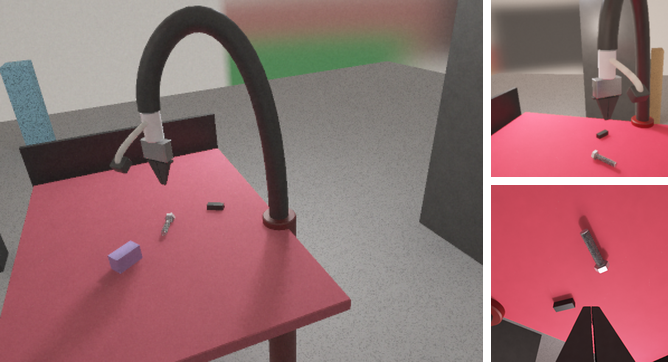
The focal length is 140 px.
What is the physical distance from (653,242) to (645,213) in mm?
55

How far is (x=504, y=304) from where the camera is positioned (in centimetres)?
34.6

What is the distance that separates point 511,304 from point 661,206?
36.2cm

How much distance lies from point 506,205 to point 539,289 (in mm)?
170

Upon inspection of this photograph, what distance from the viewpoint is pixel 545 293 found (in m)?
0.324

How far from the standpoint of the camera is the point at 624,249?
0.260 metres

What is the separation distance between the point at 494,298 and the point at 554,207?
0.251m

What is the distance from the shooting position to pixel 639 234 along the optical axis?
243 millimetres

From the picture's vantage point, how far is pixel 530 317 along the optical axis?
0.373m

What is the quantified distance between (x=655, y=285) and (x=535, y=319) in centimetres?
30.7

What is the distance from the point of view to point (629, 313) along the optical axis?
1.192 ft

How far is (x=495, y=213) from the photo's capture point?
22.6 centimetres

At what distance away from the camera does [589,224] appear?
0.769 feet

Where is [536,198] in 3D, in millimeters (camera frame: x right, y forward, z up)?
(-64, 214, 110)

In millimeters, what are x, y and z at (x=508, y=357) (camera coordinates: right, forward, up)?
(-684, 1391, -809)

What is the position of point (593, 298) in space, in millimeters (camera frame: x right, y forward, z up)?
(33, 334, -60)

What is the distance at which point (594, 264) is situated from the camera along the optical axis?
0.278 meters

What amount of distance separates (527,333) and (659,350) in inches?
60.56
